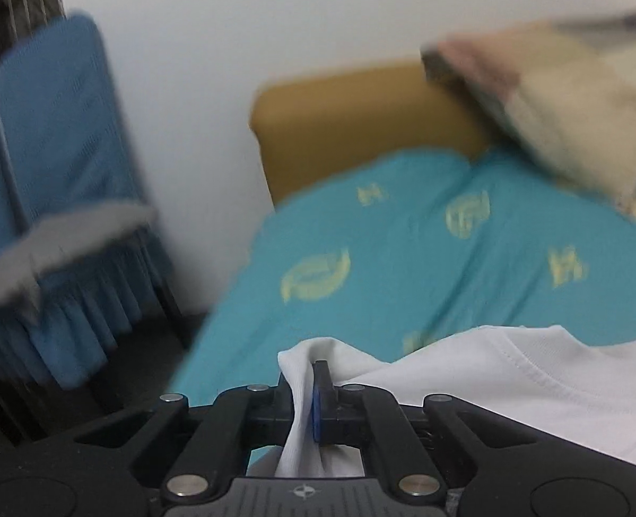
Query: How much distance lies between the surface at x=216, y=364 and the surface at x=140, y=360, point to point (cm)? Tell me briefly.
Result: Estimated: 80.4cm.
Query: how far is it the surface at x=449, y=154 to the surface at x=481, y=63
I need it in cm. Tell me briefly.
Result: About 14.0cm, straight-line.
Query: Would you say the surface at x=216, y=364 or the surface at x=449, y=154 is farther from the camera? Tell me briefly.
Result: The surface at x=449, y=154 is further.
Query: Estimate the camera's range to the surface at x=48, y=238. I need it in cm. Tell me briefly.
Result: It's roughly 54.7cm from the lens.
